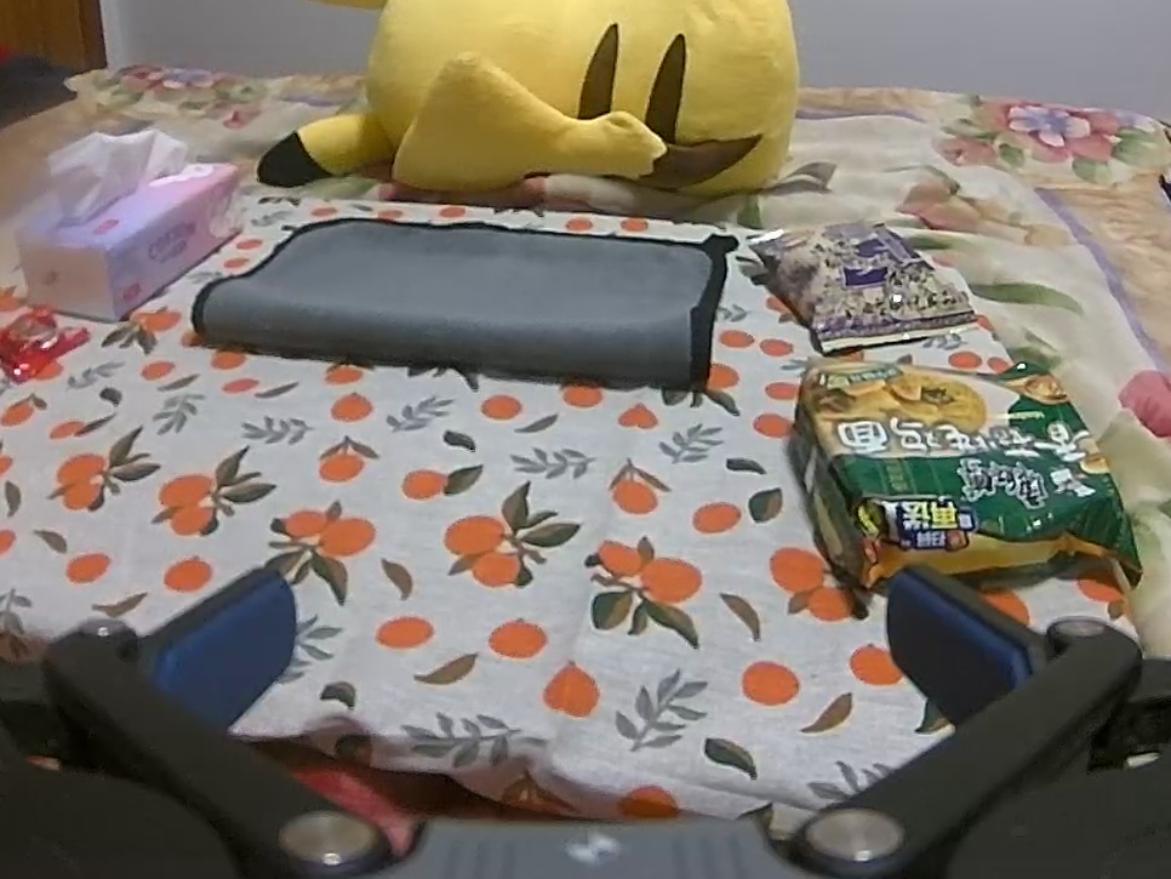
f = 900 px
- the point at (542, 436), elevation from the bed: 0.0 centimetres
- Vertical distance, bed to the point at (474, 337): 1.9 centimetres
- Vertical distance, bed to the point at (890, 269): 3.4 centimetres
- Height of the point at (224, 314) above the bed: 2.0 centimetres
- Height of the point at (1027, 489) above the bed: 3.4 centimetres
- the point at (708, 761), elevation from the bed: 0.0 centimetres
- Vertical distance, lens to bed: 24.9 centimetres
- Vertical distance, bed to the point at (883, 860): 19.4 centimetres
